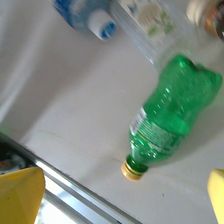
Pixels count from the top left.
**How far should the jaws open to grab the green bottle at column 171, row 116?
(A) 0.057 meters
(B) 0.033 meters
(C) 0.018 meters**
A

**Could you tell me how long the green bottle at column 171, row 116 is in the real world?
(A) 0.744 meters
(B) 0.342 meters
(C) 0.158 meters**
C

